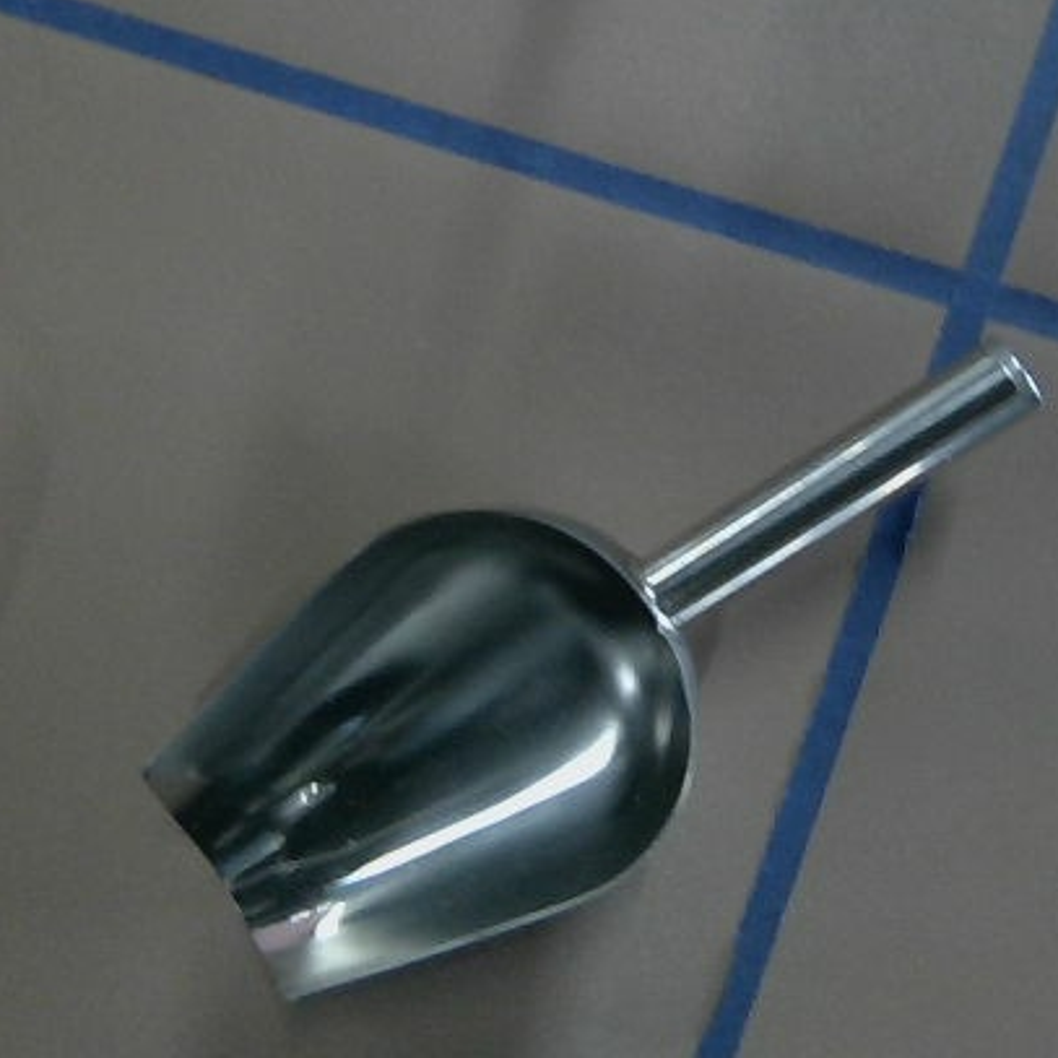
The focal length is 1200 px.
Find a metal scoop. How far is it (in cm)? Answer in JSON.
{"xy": [453, 747], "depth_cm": 28.8}
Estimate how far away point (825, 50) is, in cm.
31.2
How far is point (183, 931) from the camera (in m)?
0.320
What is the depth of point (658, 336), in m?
0.314
